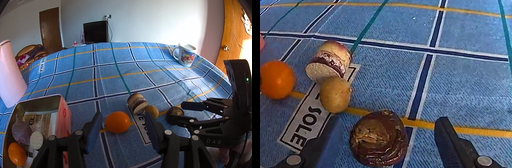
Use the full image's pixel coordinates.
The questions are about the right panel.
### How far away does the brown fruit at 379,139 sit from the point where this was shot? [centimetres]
The depth is 11.2cm.

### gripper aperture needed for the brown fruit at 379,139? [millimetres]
It's about 35mm across.

